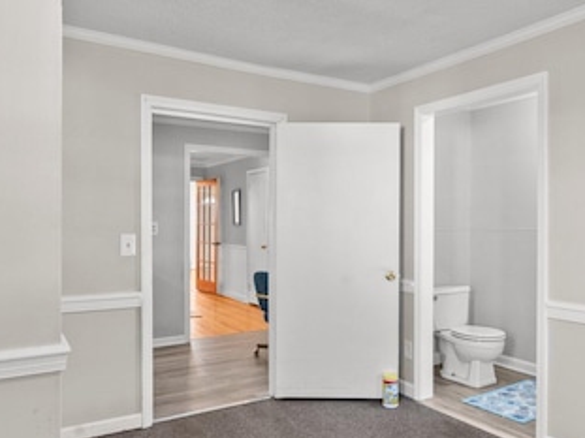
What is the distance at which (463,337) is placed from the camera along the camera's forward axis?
13.2ft

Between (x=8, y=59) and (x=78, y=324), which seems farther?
(x=78, y=324)

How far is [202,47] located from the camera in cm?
349

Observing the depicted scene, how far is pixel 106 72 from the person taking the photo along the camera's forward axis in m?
3.31

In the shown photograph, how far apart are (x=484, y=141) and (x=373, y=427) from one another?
9.35 ft

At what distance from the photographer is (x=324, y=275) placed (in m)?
3.83

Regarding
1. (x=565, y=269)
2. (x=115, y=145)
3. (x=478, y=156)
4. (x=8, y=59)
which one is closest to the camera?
(x=8, y=59)

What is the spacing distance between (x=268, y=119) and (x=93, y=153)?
122 cm

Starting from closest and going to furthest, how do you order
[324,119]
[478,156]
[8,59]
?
[8,59] → [324,119] → [478,156]

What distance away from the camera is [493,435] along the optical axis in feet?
10.1

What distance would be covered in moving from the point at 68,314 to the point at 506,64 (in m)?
2.95

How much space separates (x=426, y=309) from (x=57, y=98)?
110 inches

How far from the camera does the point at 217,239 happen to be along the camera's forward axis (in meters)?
9.30

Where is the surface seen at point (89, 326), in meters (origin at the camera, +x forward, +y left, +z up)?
(3.23, 1.17, -0.63)

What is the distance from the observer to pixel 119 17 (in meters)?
3.02

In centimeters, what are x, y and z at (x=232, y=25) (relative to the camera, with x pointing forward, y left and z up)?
(309, 33, 110)

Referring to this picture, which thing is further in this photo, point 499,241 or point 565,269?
point 499,241

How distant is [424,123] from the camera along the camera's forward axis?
3778 millimetres

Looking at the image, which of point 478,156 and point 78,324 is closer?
point 78,324

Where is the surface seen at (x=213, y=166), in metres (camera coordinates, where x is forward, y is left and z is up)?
(9.19, 1.30, 0.89)

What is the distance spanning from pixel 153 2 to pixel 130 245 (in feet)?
4.63

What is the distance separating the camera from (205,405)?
3.77m

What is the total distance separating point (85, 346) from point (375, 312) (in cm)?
189
